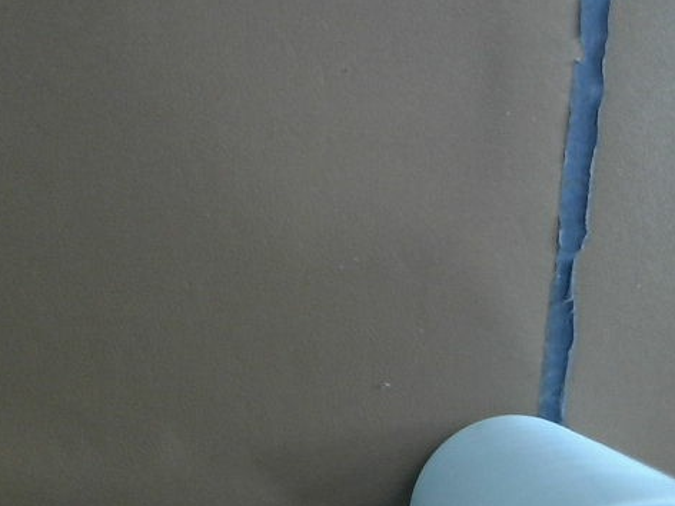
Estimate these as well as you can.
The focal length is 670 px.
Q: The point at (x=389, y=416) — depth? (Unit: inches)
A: 7.4 inches
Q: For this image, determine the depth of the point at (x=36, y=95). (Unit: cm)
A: 17.8 centimeters
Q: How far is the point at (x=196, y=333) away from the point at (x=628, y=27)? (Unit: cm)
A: 14.9 centimeters
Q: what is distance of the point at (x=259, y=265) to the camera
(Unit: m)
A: 0.184 meters
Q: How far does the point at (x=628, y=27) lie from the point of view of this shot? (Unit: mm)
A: 185 millimeters
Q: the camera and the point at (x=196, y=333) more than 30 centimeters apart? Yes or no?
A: No
